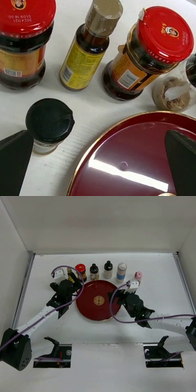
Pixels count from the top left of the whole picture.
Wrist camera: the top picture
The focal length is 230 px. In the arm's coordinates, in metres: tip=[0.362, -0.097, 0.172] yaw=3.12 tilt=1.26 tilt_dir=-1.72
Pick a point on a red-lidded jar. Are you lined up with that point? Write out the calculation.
Red-lidded jar: pixel (14, 25)
Where the gripper would land, going straight down: (57, 165)
Gap right in the picture ≈ -0.063 m
Gap up in the picture ≈ 0.090 m
Picture right, in the arm's axes = (cos(yaw), sin(yaw)) = (cos(3.12), sin(3.12)) = (-1.000, 0.022)
Picture up, in the arm's axes = (-sin(yaw), cos(yaw)) = (-0.022, -1.000)
Move = gap right · picture right + gap up · picture up = -0.063 · (-1.000, 0.022) + 0.090 · (-0.022, -1.000) = (0.061, -0.091) m
New position = tip + move = (0.362, -0.097) + (0.061, -0.091) = (0.423, -0.188) m
Length of the move = √(0.061² + (-0.091)²) = 0.110 m
Lined up (within 0.02 m)? 0.110 ≥ 0.02, so no
